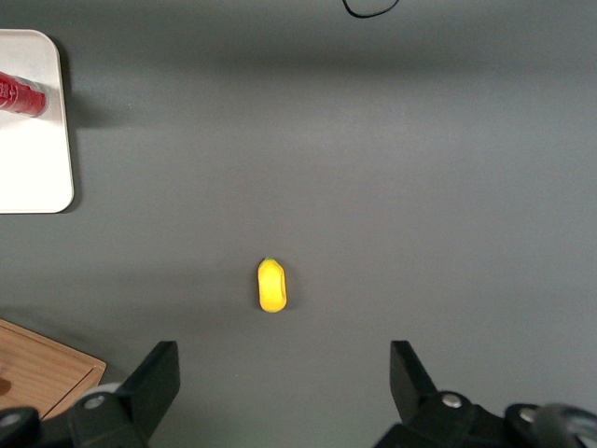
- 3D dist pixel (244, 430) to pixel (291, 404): 0.097 m
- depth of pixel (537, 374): 0.654 m
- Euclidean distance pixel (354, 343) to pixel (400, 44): 0.495 m
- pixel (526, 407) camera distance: 0.090 m
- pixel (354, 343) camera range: 0.625 m
